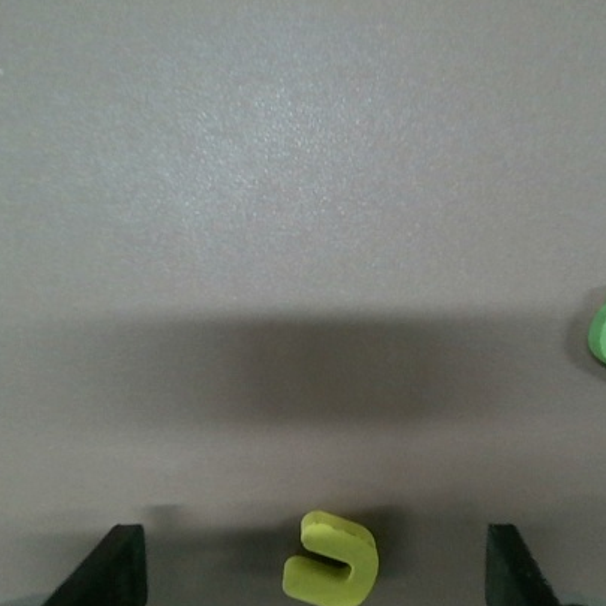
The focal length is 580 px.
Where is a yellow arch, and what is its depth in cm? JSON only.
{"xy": [329, 560], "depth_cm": 16.6}
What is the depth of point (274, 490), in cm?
16.4
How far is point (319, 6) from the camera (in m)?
0.15
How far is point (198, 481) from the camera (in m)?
0.16
